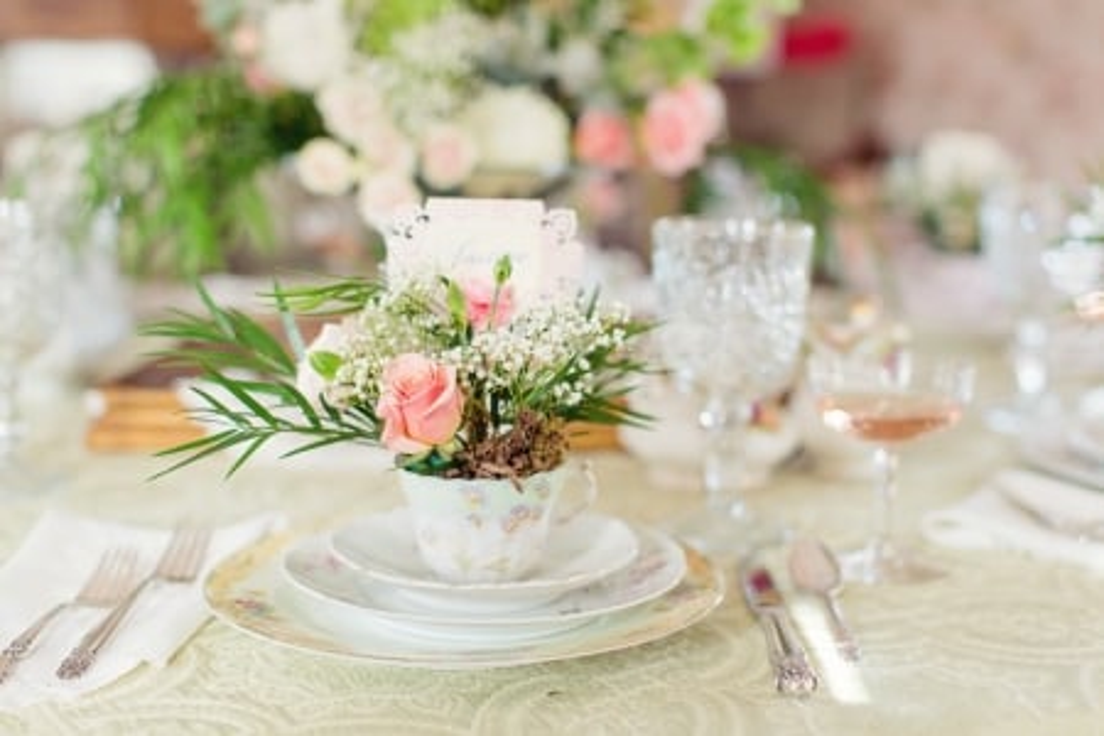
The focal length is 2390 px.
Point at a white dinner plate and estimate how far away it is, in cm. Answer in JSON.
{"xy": [361, 639], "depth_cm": 112.8}
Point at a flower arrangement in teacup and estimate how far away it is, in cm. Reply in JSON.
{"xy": [433, 386], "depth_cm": 111.0}
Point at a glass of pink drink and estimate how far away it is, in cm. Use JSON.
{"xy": [886, 428], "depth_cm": 132.4}
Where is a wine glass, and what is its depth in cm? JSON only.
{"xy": [729, 344], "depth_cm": 138.3}
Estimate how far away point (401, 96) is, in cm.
171.6
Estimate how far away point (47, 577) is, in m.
1.252
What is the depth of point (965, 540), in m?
1.353
